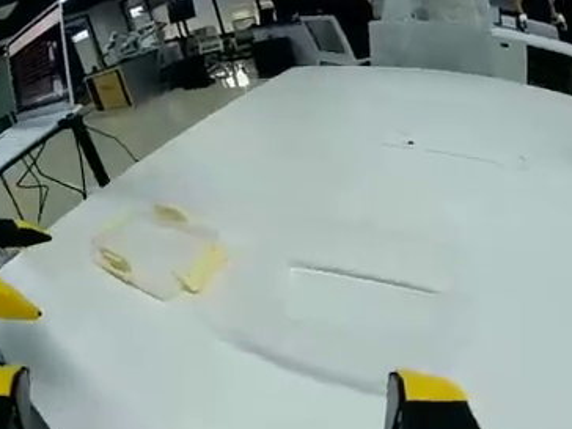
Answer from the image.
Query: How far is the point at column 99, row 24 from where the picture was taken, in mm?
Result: About 4430 mm.
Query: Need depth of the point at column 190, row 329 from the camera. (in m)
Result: Estimated at 0.281 m.
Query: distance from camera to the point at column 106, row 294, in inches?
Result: About 12.8 in.
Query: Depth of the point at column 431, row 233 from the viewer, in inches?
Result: About 13.6 in from the camera.
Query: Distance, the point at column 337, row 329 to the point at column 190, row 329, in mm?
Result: It's about 131 mm.
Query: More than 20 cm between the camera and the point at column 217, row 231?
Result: Yep.
